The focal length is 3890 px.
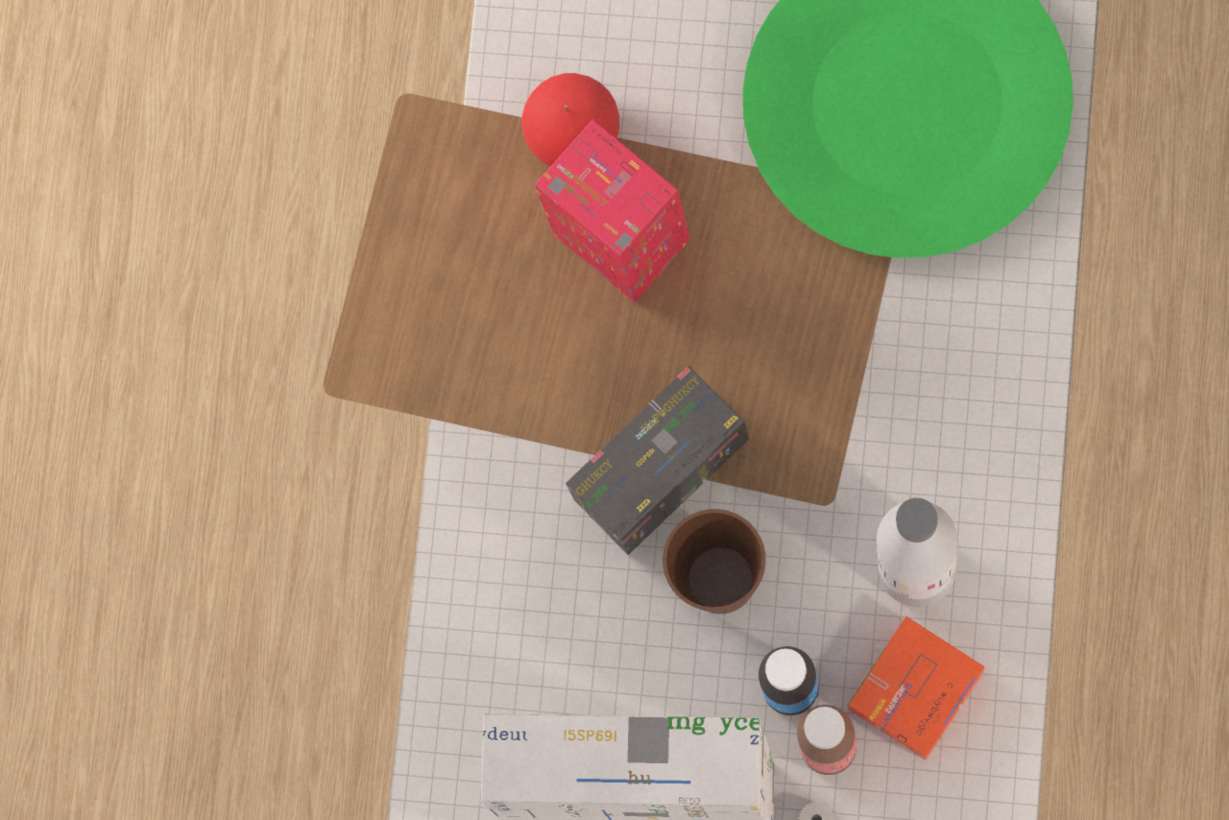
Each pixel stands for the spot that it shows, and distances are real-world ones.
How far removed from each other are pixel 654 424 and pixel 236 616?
0.808 m

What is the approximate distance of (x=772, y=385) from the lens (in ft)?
10.073

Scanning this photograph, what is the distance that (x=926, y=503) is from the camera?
2809mm

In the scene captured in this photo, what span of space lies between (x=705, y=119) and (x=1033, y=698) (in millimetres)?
532

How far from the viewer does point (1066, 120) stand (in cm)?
307.7

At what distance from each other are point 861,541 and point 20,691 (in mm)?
1004

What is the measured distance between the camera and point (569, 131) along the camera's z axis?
10.014 feet

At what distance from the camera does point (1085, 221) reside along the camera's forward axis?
369.1 cm

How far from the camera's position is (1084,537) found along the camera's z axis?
3632mm

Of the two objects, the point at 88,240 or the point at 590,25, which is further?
the point at 88,240

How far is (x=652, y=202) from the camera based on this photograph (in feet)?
9.653

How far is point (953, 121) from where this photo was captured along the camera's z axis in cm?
309.7

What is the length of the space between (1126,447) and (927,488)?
2.117 ft

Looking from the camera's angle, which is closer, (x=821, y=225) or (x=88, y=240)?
(x=821, y=225)

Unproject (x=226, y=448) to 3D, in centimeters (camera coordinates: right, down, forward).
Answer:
(-37.0, 3.7, 371.2)

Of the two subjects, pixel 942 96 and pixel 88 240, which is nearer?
pixel 942 96

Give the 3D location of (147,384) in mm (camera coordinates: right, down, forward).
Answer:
(-448, -24, 3731)

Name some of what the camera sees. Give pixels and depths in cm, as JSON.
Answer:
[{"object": "box", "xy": [626, 768], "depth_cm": 272.5}, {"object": "bottle", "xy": [788, 680], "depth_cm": 291.2}]
